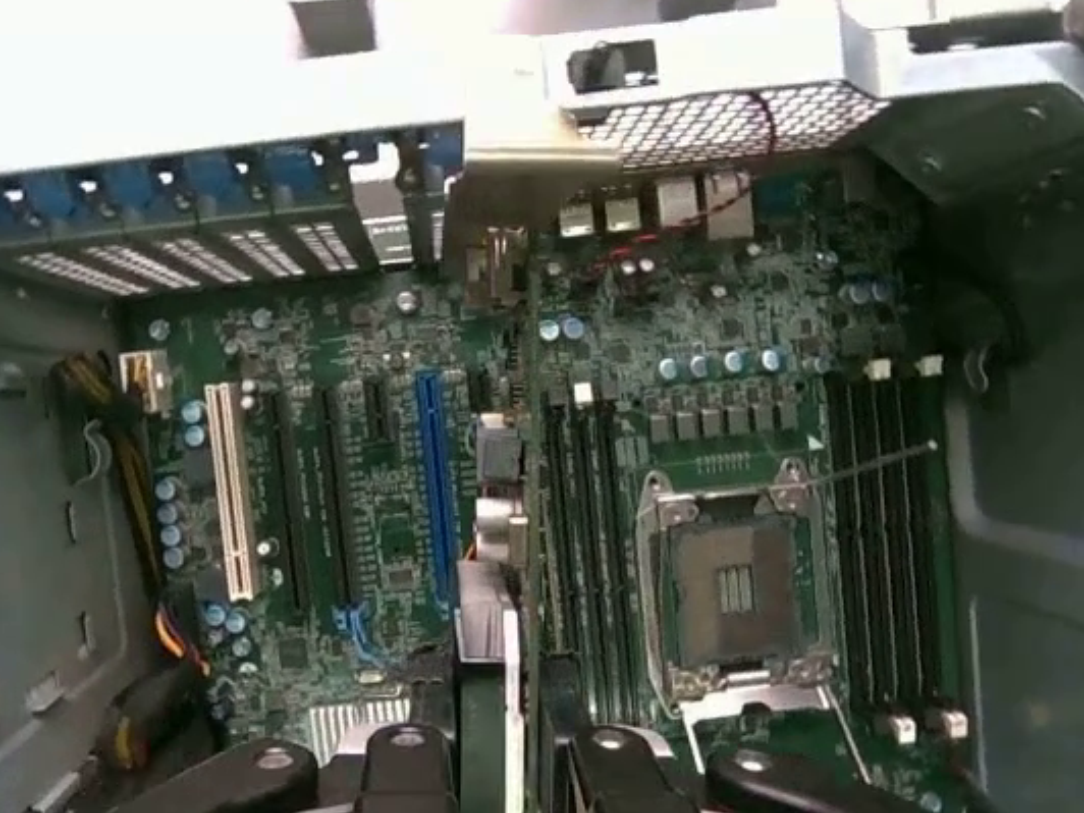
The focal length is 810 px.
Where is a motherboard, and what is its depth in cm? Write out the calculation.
Pixel: (718, 400)
Edge pixels: (164, 558), (947, 484)
Span in the image = sqrt((947 - 164)**2 + (558 - 484)**2) = 786 px
Physical span ~ 31.7 cm
Depth = focal length * physical span / span in the image = 810 * 31.7 / 786 = 32.7 cm
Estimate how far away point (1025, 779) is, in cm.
29.8
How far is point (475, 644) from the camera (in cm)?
14.1
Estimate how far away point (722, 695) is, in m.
0.319
